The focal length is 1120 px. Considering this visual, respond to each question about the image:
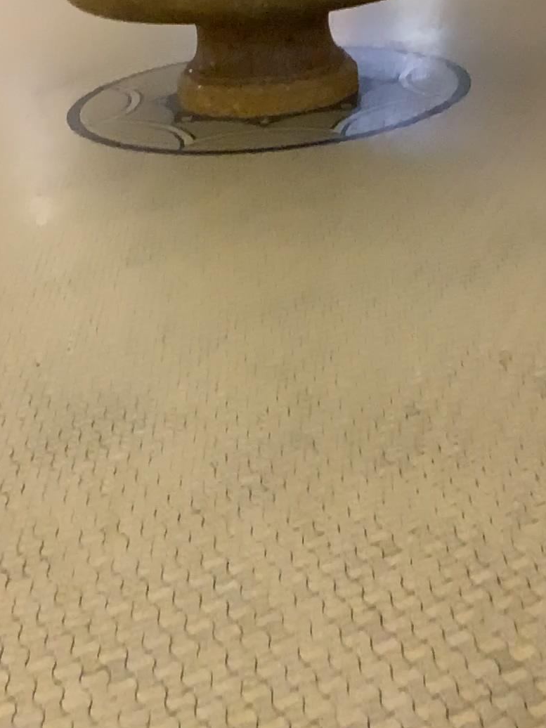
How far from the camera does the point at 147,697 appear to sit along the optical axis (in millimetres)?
1907

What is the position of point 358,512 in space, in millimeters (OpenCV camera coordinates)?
(175, 299, 2309)

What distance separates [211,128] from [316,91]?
19.7 inches

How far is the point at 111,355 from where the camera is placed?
304 centimetres

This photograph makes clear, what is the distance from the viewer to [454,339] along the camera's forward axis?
2918mm

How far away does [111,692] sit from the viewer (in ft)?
6.32

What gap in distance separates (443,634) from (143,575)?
59cm

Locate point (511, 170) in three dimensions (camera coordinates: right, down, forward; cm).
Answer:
(87, -70, 402)

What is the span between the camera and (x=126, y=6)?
441 centimetres

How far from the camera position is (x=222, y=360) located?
2950 mm

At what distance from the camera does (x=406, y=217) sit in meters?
3.70

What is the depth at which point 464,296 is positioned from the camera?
10.3 feet

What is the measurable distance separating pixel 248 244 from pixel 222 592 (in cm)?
170

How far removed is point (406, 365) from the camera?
282cm

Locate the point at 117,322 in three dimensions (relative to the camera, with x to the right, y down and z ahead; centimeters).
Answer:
(-44, -12, 320)
